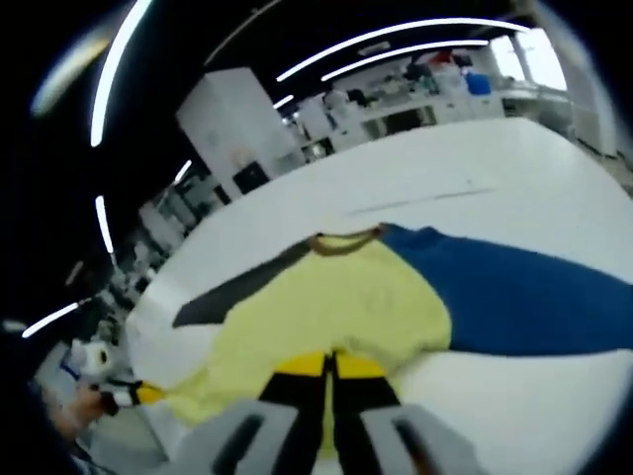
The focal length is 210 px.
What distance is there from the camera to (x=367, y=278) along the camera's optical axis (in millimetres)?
254

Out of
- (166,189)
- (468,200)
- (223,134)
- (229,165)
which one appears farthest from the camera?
(166,189)

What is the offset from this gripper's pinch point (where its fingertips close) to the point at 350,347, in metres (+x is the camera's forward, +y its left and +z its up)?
(0.066, -0.014, -0.039)

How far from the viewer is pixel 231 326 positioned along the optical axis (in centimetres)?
29.5

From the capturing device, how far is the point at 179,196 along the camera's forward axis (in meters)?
4.355

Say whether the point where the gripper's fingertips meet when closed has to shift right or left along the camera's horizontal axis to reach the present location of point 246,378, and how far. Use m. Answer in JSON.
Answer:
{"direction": "left", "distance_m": 0.109}

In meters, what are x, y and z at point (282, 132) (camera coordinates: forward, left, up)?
(2.199, 0.530, 1.515)

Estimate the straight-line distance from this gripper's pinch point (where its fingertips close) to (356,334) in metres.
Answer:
0.082

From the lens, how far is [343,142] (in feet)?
6.572

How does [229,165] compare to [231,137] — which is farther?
[229,165]

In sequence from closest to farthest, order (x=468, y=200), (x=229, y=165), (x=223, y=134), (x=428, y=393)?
(x=428, y=393), (x=468, y=200), (x=223, y=134), (x=229, y=165)

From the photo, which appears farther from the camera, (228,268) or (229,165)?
(229,165)

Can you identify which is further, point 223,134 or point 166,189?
point 166,189

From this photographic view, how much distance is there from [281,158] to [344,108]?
3.720ft

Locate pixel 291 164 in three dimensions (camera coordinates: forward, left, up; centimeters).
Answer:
(270.0, 47.9, 126.8)

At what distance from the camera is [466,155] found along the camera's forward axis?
0.360 meters

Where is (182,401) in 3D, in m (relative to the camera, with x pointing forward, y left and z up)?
(0.224, 0.245, -0.252)

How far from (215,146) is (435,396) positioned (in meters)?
3.190

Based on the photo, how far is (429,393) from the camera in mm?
130

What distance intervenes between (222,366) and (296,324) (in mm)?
136

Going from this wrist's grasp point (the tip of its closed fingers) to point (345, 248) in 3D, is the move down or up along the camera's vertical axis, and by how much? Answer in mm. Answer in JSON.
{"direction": "up", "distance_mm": 64}

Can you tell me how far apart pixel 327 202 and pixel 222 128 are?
263.4 cm

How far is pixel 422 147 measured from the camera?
0.492 m

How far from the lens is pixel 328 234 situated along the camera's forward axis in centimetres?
37.7

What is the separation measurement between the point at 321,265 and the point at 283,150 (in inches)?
97.40

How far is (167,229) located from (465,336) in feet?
19.488

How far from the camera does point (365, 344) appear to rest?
0.617 feet
